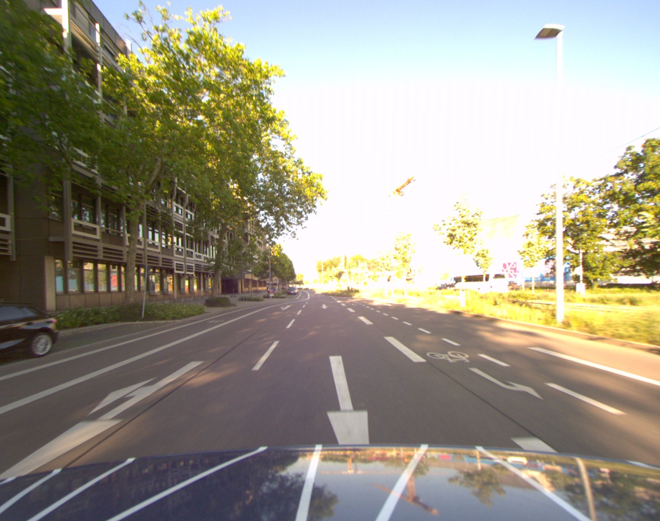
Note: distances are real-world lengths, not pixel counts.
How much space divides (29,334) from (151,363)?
2977mm

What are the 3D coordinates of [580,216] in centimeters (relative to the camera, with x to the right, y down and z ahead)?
(2714, -457, 3561)

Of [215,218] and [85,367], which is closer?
[85,367]

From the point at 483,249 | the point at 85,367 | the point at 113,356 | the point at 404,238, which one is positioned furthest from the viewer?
the point at 483,249

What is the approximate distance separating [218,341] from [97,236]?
14465mm

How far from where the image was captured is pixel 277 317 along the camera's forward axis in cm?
1675

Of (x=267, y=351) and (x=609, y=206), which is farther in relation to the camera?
(x=609, y=206)

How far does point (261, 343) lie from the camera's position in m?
9.08

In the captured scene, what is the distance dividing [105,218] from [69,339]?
13.6 metres

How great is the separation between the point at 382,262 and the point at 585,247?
23.1 meters

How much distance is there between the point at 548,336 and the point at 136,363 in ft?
35.0

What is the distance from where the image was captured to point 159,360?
729 centimetres

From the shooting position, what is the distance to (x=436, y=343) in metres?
8.19

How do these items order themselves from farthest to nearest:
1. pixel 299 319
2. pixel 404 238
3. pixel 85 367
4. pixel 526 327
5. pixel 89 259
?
pixel 404 238 → pixel 89 259 → pixel 299 319 → pixel 526 327 → pixel 85 367

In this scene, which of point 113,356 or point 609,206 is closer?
point 113,356

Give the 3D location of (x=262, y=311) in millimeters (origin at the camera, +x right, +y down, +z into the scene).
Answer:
(-4682, 3573, 20985)

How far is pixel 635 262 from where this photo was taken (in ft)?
124

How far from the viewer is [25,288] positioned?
51.4 ft

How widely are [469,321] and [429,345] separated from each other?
5.05 meters

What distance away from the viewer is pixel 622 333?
6.97 metres

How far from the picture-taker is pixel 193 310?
1757cm

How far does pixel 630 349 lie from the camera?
648cm

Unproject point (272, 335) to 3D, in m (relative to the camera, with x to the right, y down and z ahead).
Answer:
(-2.06, 2.63, 10.67)
